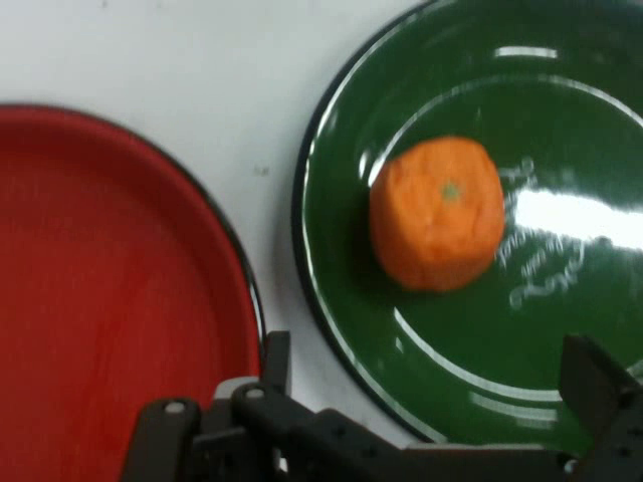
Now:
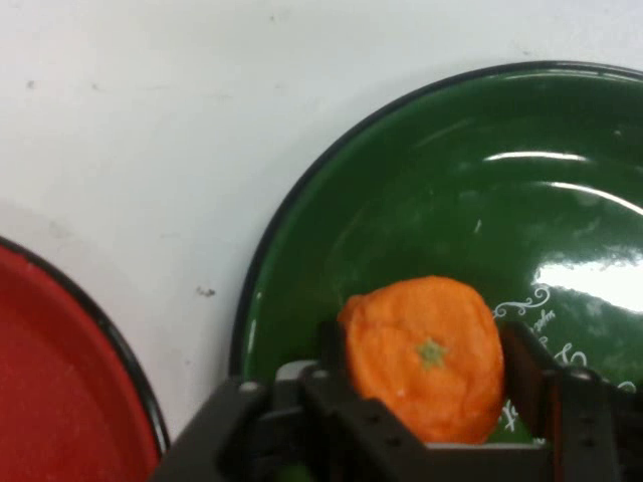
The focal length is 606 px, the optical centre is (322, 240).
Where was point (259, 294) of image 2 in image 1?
[310, 164]
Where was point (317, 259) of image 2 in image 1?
[352, 139]
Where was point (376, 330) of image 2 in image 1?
[409, 177]
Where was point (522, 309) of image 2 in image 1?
[512, 178]
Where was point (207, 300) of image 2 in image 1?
[263, 178]
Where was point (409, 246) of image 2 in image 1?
[423, 130]
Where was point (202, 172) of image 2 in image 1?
[250, 74]
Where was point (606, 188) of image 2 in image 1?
[578, 80]
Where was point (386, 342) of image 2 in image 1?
[416, 185]
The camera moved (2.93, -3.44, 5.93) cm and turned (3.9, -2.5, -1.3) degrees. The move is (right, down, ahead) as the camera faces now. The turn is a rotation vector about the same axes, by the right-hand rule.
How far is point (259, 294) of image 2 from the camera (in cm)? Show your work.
Match in image 1: (310, 164)
Lens distortion: small
With the camera's turn undone = (310, 164) rotated by (-3.9, 2.5, 1.3) degrees = (338, 206)
Shift in y = 206 - 294 = -88 px
Pixels from centre = 206 - 240 = -34 px
Depth = (focal length * move down - pixels from centre * move ahead) / shift = (606 * (-3.44) - (-34) * 5.93) / (-88) = (-2084.64 - (-201.62)) / (-88) = -1883.02 / (-88) = 21.4 cm
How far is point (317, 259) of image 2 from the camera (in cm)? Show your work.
Match in image 1: (352, 139)
Lens distortion: small
With the camera's turn undone = (352, 139) rotated by (-3.9, 2.5, 1.3) degrees = (380, 182)
Shift in y = 182 - 259 = -77 px
Pixels from centre = 182 - 240 = -58 px
Depth = (focal length * move down - pixels from centre * move ahead) / shift = (606 * (-3.44) - (-58) * 5.93) / (-77) = (-2084.64 - (-343.94)) / (-77) = -1740.7 / (-77) = 22.6 cm
